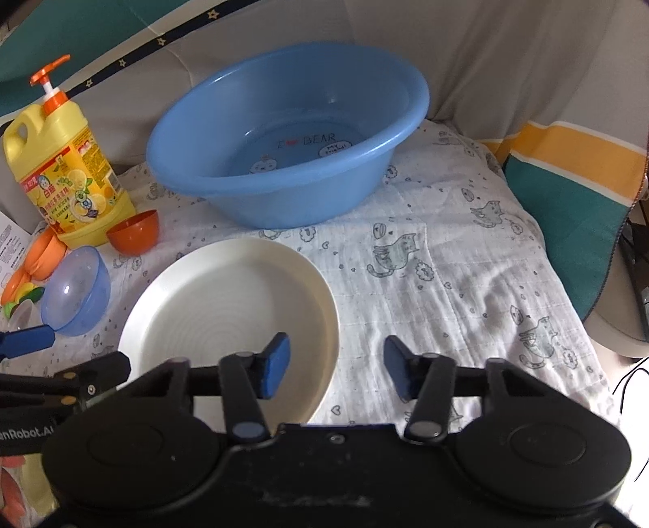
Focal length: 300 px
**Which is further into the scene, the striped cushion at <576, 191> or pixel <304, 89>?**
Pixel <304, 89> lies farther out.

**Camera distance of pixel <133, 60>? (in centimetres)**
Roughly 29.4 cm.

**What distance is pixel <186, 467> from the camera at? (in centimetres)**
Estimated at 4.1 cm.

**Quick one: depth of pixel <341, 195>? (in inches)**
9.5 in.

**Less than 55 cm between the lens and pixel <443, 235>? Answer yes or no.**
Yes

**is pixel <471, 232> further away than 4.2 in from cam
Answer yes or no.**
Yes

